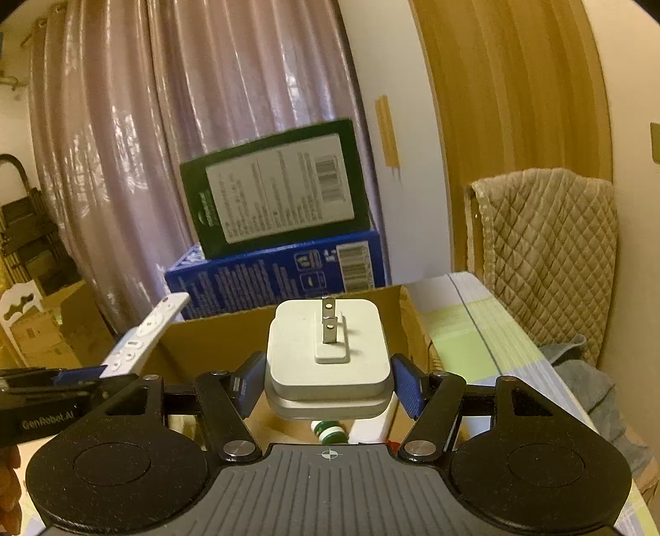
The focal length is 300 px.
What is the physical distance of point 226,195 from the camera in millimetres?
324

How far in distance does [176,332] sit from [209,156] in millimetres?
223

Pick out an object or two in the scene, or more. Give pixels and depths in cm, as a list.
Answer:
- white plug adapter (328, 359): 12.2 cm

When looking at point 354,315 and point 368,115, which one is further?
point 368,115

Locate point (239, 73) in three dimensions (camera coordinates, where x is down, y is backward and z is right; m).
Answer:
(-0.917, -1.072, -0.388)

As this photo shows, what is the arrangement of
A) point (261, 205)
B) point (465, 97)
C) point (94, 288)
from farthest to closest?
point (94, 288) > point (465, 97) > point (261, 205)

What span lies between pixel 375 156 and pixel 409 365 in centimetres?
116.5

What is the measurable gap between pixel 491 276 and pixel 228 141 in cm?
121.1

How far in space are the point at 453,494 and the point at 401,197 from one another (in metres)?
0.927

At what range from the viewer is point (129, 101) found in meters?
1.068

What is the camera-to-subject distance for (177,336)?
0.367 meters

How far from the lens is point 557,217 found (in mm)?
485

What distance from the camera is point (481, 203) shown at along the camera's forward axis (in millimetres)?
476

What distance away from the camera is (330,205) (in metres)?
0.327

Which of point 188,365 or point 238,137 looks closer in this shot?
point 188,365

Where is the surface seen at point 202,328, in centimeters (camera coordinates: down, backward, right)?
(5.5, -36.1, -15.8)

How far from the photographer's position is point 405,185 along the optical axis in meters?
0.818

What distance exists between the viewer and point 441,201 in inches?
22.79
